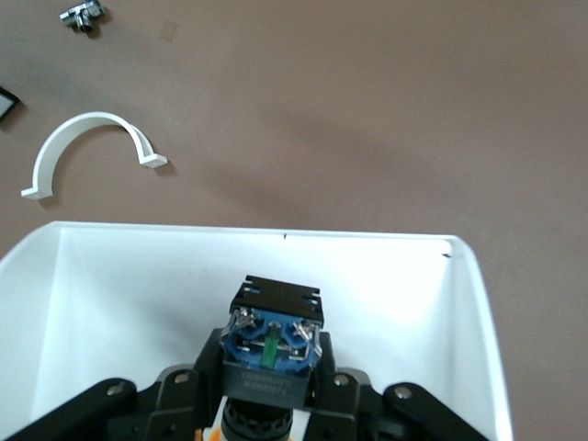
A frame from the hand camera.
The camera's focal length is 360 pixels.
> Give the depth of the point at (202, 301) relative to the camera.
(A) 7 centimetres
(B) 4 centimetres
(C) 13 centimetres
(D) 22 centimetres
(D)
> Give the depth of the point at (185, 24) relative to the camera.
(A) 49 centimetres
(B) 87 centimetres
(A)
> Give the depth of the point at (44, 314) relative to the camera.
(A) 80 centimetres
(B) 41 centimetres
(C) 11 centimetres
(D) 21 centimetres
(D)
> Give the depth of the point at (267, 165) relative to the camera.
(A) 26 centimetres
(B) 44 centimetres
(B)
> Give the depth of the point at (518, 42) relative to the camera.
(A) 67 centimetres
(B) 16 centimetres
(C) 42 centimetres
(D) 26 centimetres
(C)
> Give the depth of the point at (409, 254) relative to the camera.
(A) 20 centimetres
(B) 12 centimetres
(A)
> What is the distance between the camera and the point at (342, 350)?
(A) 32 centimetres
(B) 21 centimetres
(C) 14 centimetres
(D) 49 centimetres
(B)
